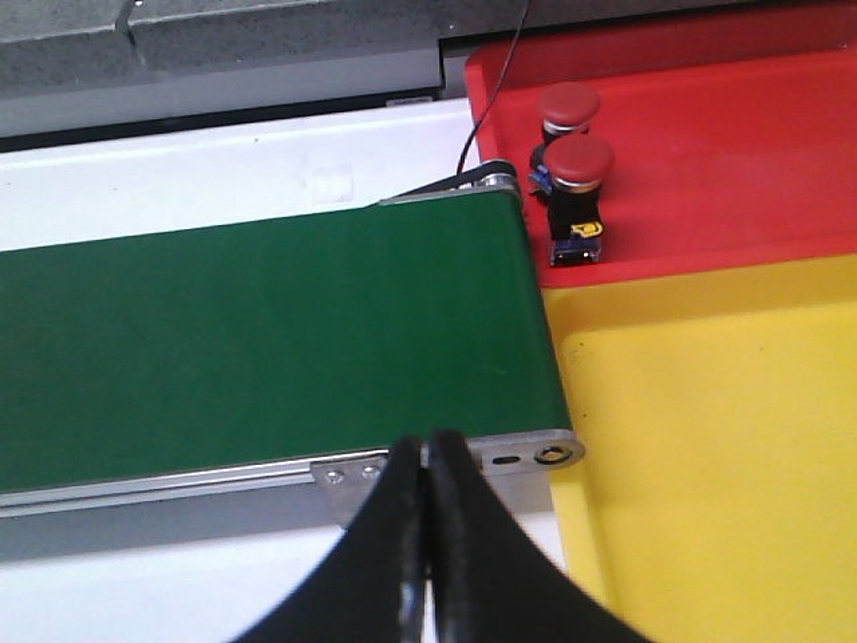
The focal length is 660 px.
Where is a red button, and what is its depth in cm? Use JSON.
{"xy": [576, 160], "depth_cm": 36.1}
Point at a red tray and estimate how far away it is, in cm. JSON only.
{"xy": [727, 117], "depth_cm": 48.9}
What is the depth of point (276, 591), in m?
0.310
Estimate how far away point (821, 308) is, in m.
0.373
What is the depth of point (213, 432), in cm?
28.6
